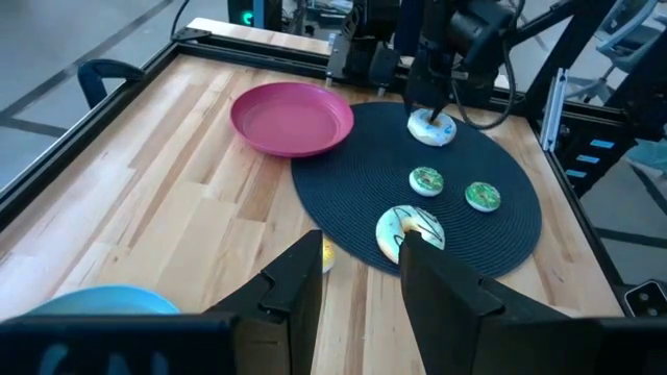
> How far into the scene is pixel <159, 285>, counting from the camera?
Approximately 34.9 cm.
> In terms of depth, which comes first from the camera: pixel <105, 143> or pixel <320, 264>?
It looks like pixel <320, 264> is nearer.
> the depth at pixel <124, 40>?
Pixel <124, 40> sits about 238.2 cm away.
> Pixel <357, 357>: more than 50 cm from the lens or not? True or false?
False
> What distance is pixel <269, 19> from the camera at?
Approximately 186.7 cm.
